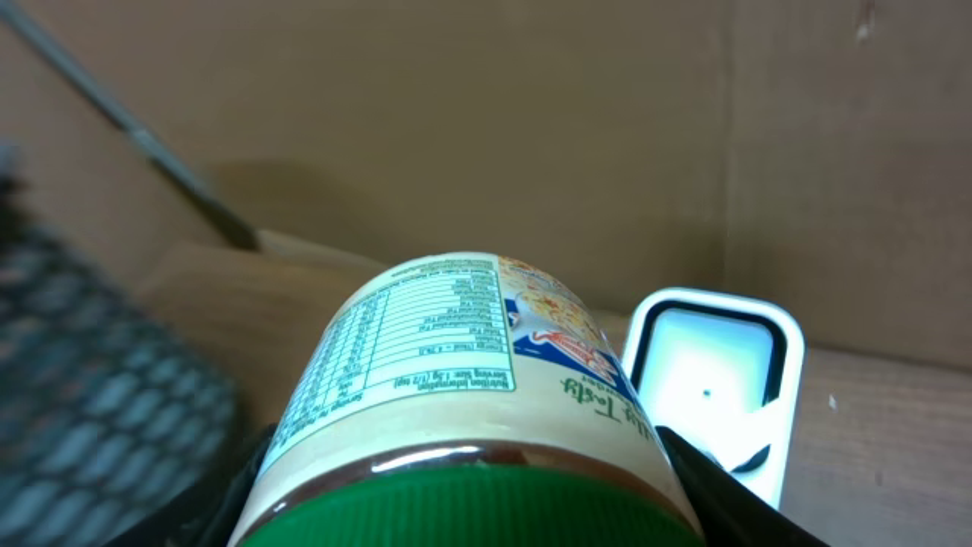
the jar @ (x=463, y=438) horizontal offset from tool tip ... left by 2 mm
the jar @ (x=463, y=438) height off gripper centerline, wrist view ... up by 26 mm
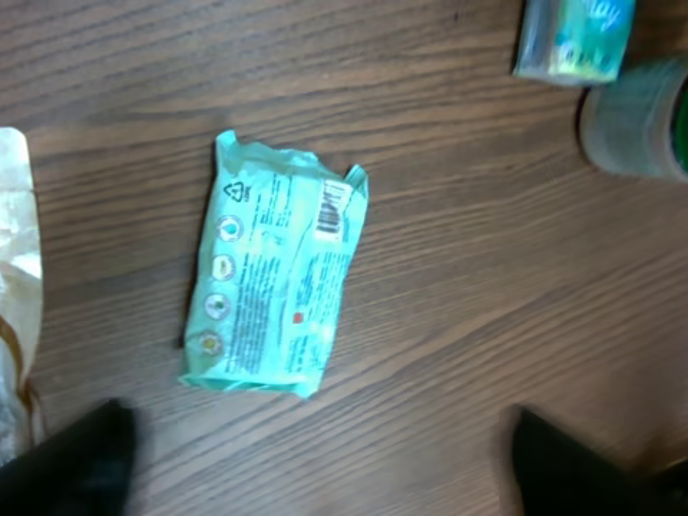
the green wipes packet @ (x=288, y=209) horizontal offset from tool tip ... left by 13 mm
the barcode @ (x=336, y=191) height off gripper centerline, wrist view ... up by 1 mm
